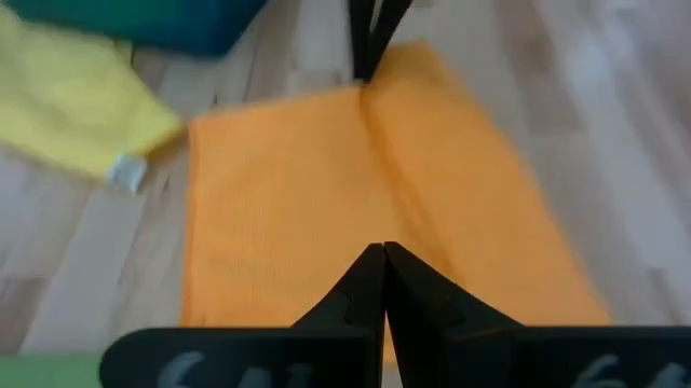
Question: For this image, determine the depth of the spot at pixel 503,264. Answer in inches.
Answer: 7.0 in

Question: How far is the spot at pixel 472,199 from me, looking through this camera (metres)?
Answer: 0.193 m

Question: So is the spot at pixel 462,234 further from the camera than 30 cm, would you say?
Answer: No

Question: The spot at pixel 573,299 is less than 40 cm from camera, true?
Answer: Yes

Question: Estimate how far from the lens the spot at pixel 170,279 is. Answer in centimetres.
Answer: 20.9 cm

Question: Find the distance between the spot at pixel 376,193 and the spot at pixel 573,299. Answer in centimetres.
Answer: 11.6 cm

